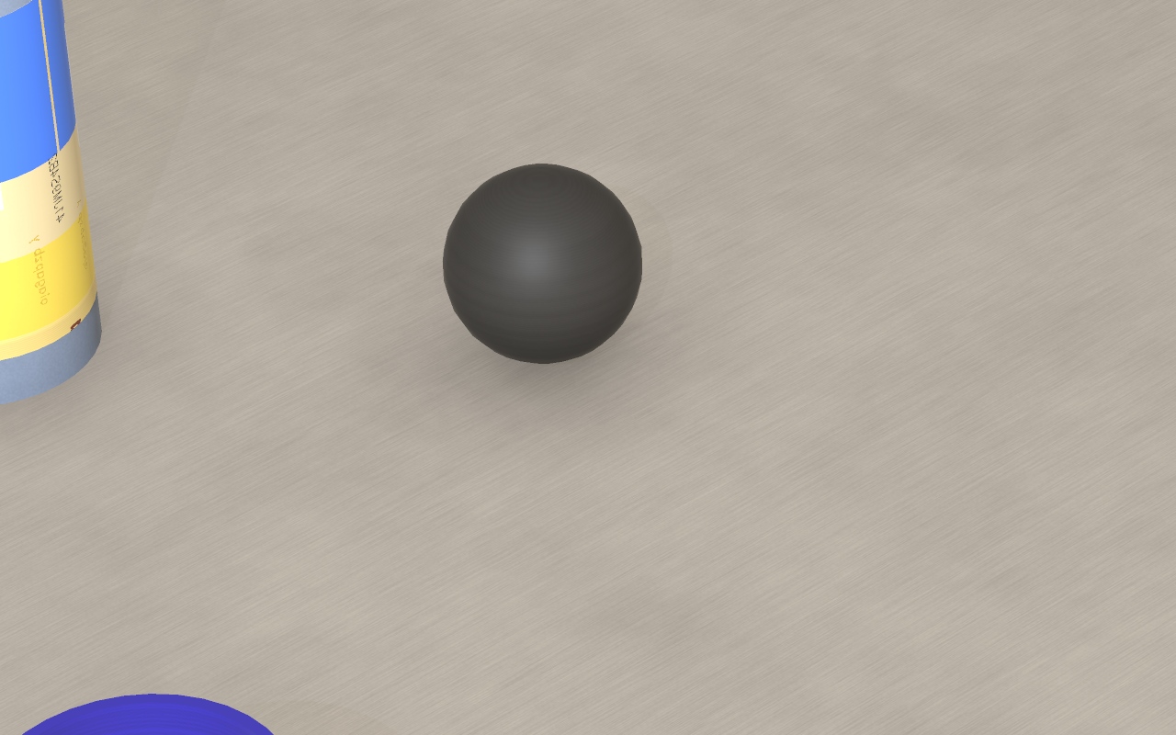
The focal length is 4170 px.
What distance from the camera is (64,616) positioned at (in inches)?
43.51

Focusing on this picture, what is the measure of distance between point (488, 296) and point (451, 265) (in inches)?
0.67

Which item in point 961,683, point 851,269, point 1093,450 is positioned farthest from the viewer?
point 851,269

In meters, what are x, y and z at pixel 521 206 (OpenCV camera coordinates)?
(-0.019, -0.045, 1.160)

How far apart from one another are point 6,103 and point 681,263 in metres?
0.214

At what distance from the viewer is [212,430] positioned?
1171 mm

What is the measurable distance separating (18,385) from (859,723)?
0.276m

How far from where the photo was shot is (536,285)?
115.6 cm

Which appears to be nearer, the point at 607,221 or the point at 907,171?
the point at 607,221

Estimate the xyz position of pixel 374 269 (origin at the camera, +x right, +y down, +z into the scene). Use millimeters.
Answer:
(-63, -29, 1235)

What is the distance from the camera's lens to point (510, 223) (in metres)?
1.159

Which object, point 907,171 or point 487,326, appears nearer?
point 487,326

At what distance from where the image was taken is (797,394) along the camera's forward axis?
3.859ft

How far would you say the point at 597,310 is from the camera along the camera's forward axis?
3.819 feet

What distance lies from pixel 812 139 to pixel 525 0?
127 mm

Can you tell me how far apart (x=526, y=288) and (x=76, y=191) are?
0.131 meters

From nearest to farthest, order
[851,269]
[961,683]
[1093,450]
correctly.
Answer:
[961,683]
[1093,450]
[851,269]

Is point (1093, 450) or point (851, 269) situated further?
point (851, 269)

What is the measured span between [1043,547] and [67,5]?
0.421 metres

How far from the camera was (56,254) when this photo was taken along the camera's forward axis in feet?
3.840

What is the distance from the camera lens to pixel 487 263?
1160mm

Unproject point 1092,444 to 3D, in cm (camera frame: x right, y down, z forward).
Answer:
(14.0, 2.1, 115.3)

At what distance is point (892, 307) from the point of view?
1210 millimetres
